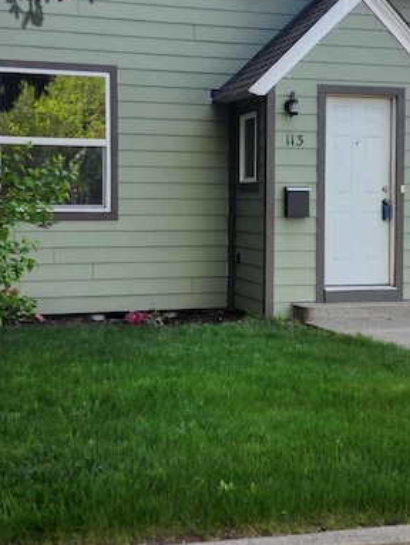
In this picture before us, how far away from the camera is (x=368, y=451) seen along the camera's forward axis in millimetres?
4573

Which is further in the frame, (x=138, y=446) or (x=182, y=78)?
(x=182, y=78)

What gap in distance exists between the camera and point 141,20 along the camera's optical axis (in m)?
9.61

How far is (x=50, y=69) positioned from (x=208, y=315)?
299cm

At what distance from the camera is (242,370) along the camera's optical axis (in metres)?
6.31

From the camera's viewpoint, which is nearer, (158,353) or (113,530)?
(113,530)

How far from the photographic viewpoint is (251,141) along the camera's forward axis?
31.5ft

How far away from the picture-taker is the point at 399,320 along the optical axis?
915 centimetres

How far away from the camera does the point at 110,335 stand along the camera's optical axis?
322 inches

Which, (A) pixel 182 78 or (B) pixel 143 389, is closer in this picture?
(B) pixel 143 389

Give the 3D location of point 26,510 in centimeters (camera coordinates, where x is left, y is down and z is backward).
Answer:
(70, 93, -380)

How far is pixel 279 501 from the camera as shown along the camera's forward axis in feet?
12.9

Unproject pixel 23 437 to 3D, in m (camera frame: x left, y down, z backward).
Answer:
(0.89, 0.81, -4.73)

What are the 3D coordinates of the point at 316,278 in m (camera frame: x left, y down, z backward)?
(-1.11, 0.05, -9.20)

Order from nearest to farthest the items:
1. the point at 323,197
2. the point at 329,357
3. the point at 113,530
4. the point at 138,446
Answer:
the point at 113,530 → the point at 138,446 → the point at 329,357 → the point at 323,197

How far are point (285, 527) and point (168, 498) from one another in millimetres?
498

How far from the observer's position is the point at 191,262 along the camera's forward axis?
32.8ft

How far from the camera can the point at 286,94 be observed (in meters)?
8.94

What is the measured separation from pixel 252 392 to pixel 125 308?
427 centimetres

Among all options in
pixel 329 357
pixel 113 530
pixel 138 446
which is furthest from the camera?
pixel 329 357

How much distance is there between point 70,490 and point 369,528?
1.24m

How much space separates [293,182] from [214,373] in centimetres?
335

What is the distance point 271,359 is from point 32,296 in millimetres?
3492
